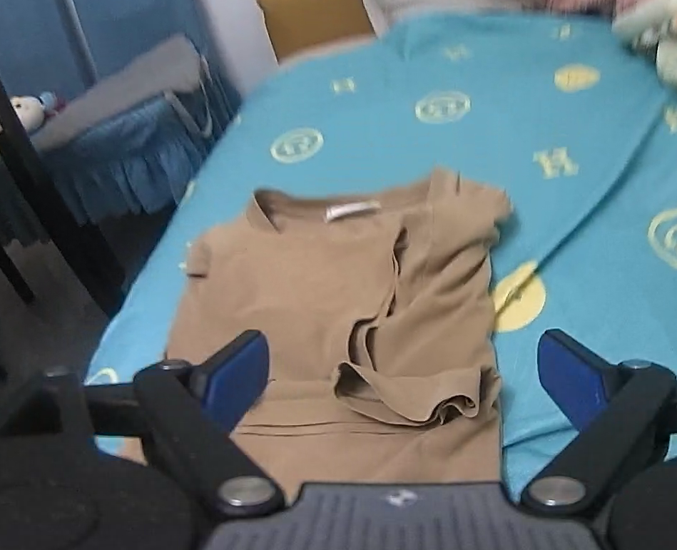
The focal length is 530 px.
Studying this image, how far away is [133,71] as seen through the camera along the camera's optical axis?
3.887 ft

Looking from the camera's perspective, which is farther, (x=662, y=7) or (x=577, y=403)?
(x=662, y=7)

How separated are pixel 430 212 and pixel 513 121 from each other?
239mm

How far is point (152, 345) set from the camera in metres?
0.481

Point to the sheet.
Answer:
(610, 199)

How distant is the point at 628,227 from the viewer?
0.433m

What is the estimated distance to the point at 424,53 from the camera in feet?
2.643

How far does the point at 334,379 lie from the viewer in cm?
33.3

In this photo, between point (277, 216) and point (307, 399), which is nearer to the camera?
point (307, 399)

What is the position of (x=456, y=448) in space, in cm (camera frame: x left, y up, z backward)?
(-6.8, -10.6, -30.3)

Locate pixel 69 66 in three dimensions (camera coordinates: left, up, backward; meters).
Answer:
(0.777, 0.554, -1.280)

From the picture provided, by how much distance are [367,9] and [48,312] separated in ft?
3.690

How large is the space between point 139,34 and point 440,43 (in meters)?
0.842

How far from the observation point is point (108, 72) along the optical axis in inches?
50.88

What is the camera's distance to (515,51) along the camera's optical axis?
29.50 inches

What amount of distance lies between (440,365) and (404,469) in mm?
83

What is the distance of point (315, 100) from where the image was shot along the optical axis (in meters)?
0.801

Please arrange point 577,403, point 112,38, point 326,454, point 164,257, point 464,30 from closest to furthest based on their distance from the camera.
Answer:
point 577,403
point 326,454
point 164,257
point 464,30
point 112,38
